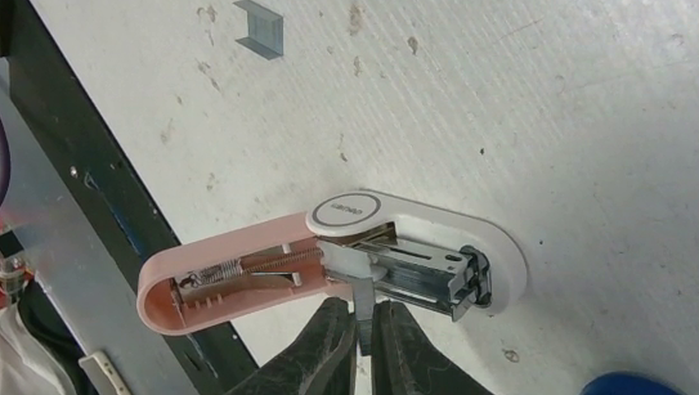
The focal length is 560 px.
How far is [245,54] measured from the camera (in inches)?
7.84

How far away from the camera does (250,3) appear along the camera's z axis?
184 millimetres

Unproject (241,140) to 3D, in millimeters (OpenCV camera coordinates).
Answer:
(-42, -22, 226)

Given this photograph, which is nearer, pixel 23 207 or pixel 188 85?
pixel 188 85

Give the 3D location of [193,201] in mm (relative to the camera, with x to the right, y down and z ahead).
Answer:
(-78, 2, 285)

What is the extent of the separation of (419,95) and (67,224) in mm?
446

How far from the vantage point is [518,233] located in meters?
0.144

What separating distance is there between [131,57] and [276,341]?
15.4cm

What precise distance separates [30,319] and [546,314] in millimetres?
1103

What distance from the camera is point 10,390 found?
995 millimetres

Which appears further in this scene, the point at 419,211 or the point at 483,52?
the point at 419,211

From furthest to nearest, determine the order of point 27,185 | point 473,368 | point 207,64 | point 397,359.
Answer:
point 27,185, point 207,64, point 473,368, point 397,359

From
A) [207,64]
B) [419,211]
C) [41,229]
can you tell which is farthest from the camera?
[41,229]

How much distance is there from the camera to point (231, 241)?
6.57 inches

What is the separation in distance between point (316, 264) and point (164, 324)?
1.87 inches

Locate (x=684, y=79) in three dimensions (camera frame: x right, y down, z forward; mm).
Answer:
(61, -22, 101)

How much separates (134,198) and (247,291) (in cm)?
20.8

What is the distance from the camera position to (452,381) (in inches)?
3.28

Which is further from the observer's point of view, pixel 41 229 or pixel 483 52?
pixel 41 229

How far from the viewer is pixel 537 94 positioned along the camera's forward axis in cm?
12.4

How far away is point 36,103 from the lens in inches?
15.74

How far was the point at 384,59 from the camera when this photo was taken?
0.501 feet

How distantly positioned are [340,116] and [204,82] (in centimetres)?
7.8
